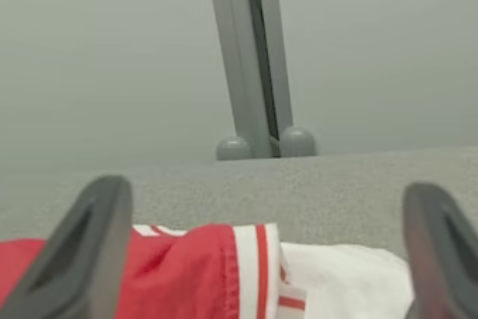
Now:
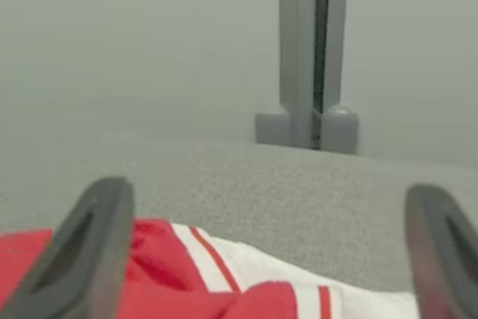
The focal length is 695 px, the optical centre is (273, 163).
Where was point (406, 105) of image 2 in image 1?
[354, 117]
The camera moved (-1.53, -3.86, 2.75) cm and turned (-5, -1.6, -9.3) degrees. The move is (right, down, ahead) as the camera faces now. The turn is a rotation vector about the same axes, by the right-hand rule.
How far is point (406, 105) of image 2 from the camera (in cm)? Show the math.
In image 1: (354, 117)
Lens distortion: small
With the camera's turn undone = (354, 117) rotated by (5, 1.6, 9.3) degrees = (386, 71)
Disparity in y = 71 − 105 = -34 px
Pixels from centre = 71 − 163 = -92 px
Depth = (focal length × move down − pixels from centre × move ahead) ÷ disparity = (695 × (-3.86) − (-92) × 2.75) ÷ (-34) = (-2682.7 − (-253)) ÷ (-34) = -2429.7 ÷ (-34) = 71.5 cm
